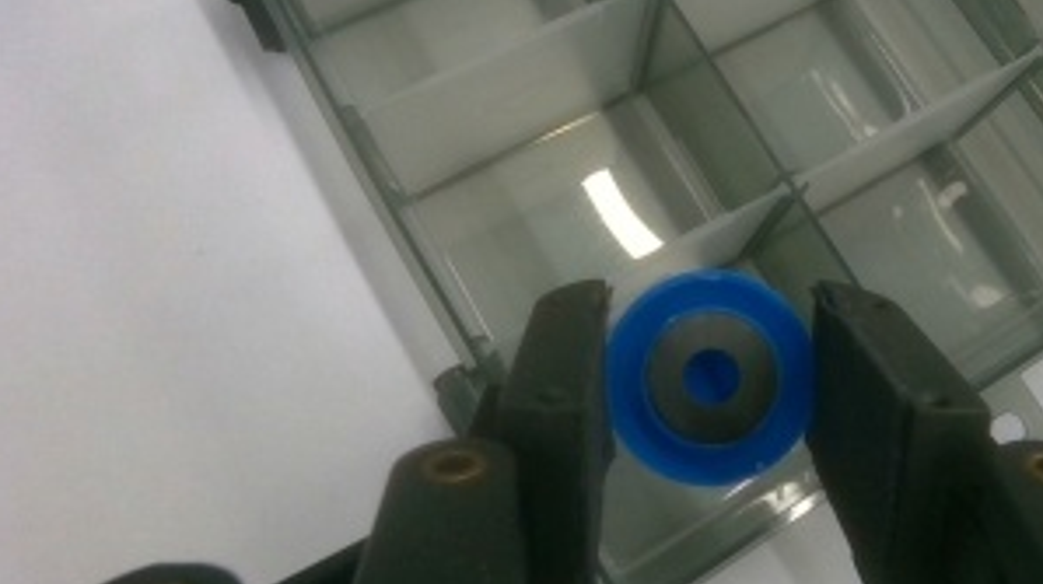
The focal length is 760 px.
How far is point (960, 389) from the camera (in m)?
0.07
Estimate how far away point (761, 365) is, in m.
0.09
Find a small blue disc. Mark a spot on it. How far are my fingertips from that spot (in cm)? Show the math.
Where the fingertips would meet: pixel (699, 334), depth ~ 11.2 cm
Small blue disc: pixel (687, 379), depth ~ 8.9 cm
Ahead = object depth - fingertip depth = 8.9 - 11.2 = -2.3 cm
Right of the fingertips ~ -0.3 cm
Down from the fingertips ~ 0.4 cm
Distance = sqrt(ahead**2 + right**2 + down**2) = sqrt((-2.3)**2 + (-0.3)**2 + 0.4**2) = 2.4 cm
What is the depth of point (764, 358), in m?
0.09
